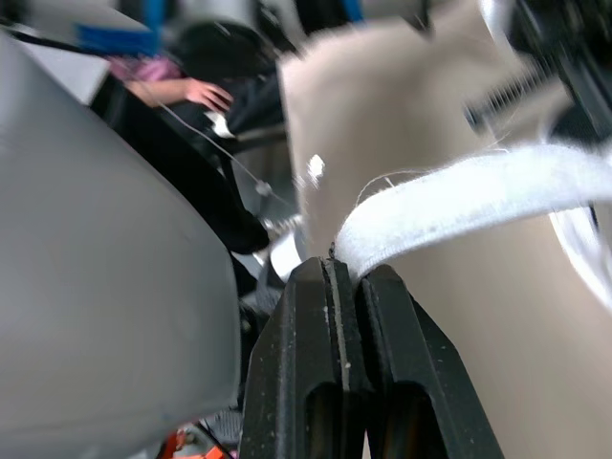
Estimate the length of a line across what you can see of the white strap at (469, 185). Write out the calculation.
Real size ≈ 1.5 cm
Edges: (462, 161), (482, 228)
Size in the image = √((482 − 462)² + (228 − 161)²) = 70 px
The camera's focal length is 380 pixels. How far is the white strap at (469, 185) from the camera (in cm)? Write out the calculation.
Depth = focal length × real size ÷ size in the image = 380 × 1.5 ÷ 70 = 8.1 cm
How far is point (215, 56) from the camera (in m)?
0.229
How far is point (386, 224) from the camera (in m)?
0.081
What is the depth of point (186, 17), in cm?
21.4
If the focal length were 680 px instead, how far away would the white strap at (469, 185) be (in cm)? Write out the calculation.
Depth = focal length × real size ÷ size in the image = 680 × 1.5 ÷ 70 = 14.6 cm
